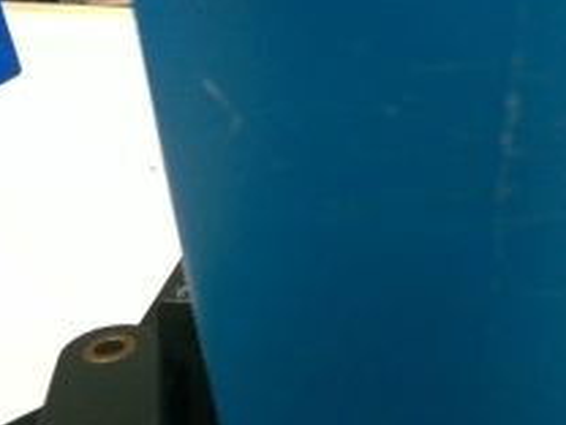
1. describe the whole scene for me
a big blue surface with a few pale scratches fills most of the view, too close to tell for sure what it is. to its left is a very bright white area, with a bit of another blue thing at the upper left edge. a dark grey part with a brass-colored ring, likely the gripper, pokes in at the bottom left.
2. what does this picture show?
a close-up of a smooth blue object with light scuffs, with a bright white surface and a dark gripper-like part behind it on the left.
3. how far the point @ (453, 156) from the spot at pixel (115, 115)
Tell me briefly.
Best guess: 317 millimeters.
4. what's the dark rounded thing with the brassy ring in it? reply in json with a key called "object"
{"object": "probably part of the gripper, a dark grey piece with a brass-colored ringed hole"}
